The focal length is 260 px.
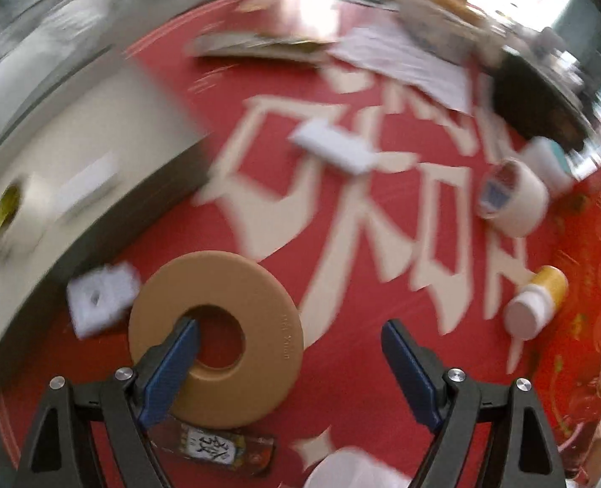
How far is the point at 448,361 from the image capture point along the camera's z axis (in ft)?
0.402

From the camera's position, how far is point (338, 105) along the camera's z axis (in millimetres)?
173

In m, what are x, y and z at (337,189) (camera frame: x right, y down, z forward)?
(0.021, -0.032, 0.148)

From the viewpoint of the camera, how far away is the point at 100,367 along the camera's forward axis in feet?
0.321

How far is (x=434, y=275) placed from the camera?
0.454 feet

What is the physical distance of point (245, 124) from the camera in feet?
0.514

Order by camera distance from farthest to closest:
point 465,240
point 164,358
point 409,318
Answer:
point 465,240, point 409,318, point 164,358

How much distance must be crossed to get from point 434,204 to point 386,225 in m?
0.043

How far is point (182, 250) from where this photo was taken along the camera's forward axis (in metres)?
0.126

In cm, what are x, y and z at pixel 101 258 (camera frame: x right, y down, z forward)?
(-10.3, 0.7, 10.7)

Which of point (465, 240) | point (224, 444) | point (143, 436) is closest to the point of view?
point (143, 436)

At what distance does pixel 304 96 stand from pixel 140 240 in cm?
15.0

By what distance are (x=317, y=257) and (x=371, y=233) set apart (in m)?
0.034

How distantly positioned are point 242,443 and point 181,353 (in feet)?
0.193

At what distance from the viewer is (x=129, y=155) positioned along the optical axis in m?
0.137

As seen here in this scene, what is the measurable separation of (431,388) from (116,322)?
0.453ft

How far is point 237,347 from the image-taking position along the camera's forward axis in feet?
0.373

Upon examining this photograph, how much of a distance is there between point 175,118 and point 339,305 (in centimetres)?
12.8

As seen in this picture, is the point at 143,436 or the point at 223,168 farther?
the point at 223,168

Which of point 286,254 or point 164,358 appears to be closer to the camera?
point 164,358

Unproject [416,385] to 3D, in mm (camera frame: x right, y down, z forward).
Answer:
(41, 49, 74)

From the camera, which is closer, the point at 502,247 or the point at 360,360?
the point at 360,360

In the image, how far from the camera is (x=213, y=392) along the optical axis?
9.3 centimetres
